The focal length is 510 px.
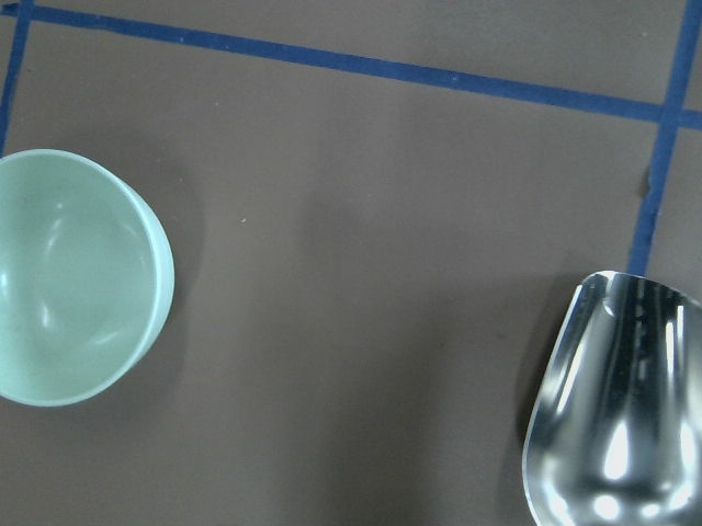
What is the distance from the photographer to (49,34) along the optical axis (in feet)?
1.082

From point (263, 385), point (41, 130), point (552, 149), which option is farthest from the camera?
point (41, 130)

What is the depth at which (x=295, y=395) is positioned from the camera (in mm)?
305

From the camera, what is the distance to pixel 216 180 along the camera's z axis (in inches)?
12.31

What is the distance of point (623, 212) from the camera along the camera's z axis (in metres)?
0.276

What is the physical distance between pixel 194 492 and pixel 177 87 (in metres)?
0.252

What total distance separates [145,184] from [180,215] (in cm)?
3.1

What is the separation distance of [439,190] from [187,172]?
0.510 feet

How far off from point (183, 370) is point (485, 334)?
7.27 inches

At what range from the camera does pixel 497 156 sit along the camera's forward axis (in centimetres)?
28.6

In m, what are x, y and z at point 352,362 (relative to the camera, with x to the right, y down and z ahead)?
(0.000, 0.059, 0.299)

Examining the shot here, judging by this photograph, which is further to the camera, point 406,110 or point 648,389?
point 406,110

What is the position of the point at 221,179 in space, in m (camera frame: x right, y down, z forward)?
(-0.081, -0.051, 0.312)

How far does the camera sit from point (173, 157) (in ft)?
1.040

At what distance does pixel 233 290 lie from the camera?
0.311 metres

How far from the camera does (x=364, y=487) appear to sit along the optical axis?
0.298 m

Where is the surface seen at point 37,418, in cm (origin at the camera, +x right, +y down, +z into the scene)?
(-20.6, 10.3, 33.2)

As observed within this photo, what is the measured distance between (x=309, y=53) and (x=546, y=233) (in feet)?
0.571

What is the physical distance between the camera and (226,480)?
310 millimetres

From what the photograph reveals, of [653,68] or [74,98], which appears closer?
[653,68]

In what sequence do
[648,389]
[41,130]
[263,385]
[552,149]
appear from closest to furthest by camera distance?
[648,389]
[552,149]
[263,385]
[41,130]

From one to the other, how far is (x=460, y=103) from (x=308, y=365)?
0.579 ft
